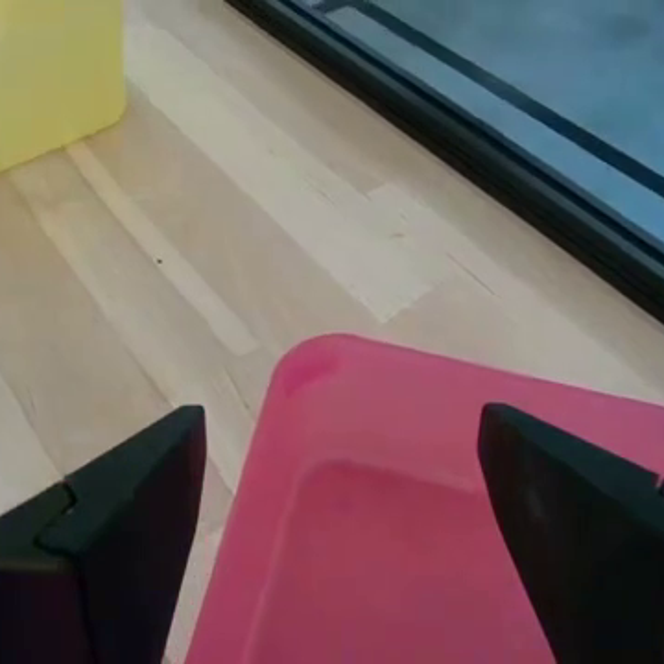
[request] Horizontal and vertical move so the jaws point at the red tray at pixel (x=447, y=535)? A rough figure will do.
[reply] Right 4cm, down 9cm.
[request] I need the approach-axis distance from the fingertips to the red tray at pixel (x=447, y=535). A rough figure will do.
[reply] 8cm.
